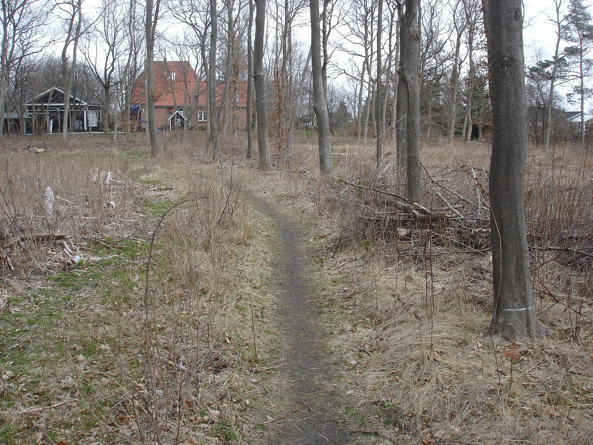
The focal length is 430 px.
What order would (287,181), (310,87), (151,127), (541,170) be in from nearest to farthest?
(541,170)
(287,181)
(151,127)
(310,87)

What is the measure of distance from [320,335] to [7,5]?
32.4m

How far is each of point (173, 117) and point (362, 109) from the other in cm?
2328

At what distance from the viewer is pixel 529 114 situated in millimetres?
20531

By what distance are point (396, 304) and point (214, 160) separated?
14056 mm

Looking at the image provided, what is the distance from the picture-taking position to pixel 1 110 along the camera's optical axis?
27.9 m

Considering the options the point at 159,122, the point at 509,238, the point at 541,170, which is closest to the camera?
the point at 509,238

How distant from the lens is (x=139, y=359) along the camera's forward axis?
3652 mm

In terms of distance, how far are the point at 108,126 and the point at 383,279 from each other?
43.8 m

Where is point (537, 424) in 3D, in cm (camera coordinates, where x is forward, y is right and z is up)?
(276, 156, -131)

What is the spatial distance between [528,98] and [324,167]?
22961 millimetres

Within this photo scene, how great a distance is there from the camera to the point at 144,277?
17.7 ft

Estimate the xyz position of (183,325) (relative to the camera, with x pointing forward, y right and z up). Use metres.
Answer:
(4.31, -1.14, -1.04)

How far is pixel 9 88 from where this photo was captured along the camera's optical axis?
3881 centimetres

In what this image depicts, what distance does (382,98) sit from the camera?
3641 cm

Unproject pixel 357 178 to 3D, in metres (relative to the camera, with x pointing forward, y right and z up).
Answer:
(7.54, 1.07, 0.77)

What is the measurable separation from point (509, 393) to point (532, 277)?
1.95 meters

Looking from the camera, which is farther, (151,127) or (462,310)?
(151,127)

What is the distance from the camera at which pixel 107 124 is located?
4088 centimetres

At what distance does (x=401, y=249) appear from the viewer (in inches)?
233

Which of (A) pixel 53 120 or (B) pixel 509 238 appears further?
(A) pixel 53 120

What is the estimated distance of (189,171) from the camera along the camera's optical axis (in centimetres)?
1288
